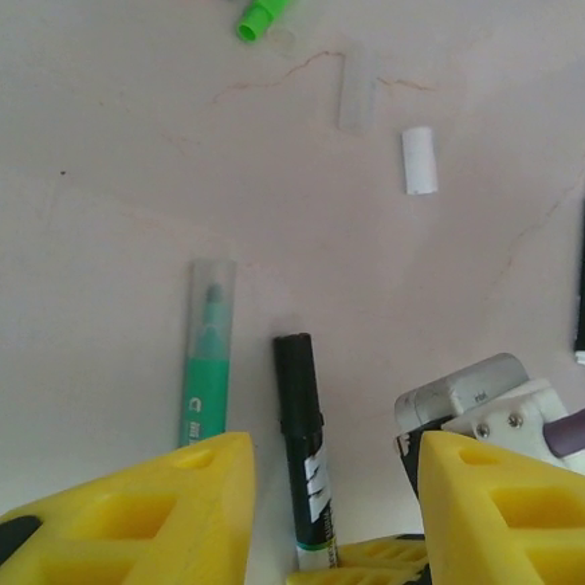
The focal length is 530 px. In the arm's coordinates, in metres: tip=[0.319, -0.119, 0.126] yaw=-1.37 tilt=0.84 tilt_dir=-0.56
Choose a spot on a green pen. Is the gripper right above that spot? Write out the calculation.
Green pen: pixel (207, 370)
Where the gripper would land: (141, 398)
Error right in the picture ≈ 0.020 m
Error up in the picture ≈ 0.008 m
Picture right, in the arm's axes = (cos(yaw), sin(yaw)) = (cos(-1.37), sin(-1.37)) = (0.199, -0.980)
Picture up, in the arm's axes = (-sin(yaw), cos(yaw)) = (0.980, 0.199)
Move = error right × picture right + error up × picture up = 0.020 × (0.199, -0.980) + 0.008 × (0.980, 0.199) = (0.012, -0.018) m
New position = tip + move = (0.319, -0.119) + (0.012, -0.018) = (0.331, -0.137) m
Length of the move = √(0.012² + (-0.018)²) = 0.022 m
Lined up (within 0.02 m)? 0.022 ≥ 0.02, so no
